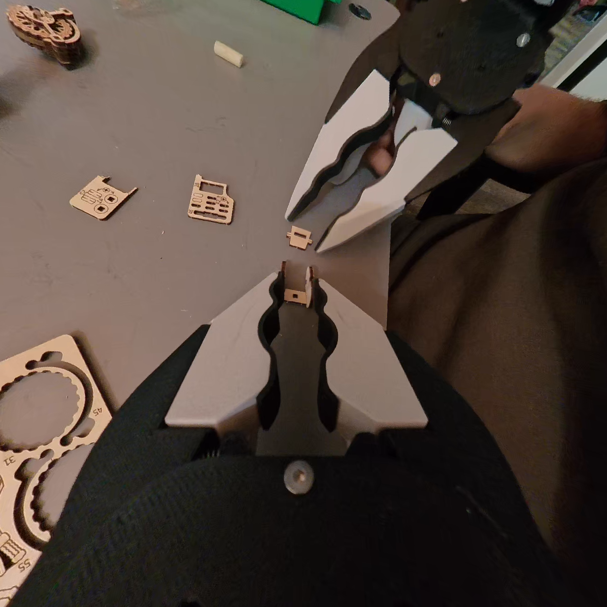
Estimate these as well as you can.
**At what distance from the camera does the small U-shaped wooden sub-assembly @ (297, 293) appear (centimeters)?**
The depth is 17.3 centimeters.

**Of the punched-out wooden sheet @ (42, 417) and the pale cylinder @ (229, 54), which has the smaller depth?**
Looks like the punched-out wooden sheet.

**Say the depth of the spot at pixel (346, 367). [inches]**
Around 3.1 inches.

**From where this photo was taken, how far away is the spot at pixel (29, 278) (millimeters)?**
About 136 millimeters.

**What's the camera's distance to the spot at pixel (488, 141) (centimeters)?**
Approximately 14.2 centimeters.

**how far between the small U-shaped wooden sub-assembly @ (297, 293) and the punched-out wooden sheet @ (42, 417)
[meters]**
That's roughly 0.142 meters.

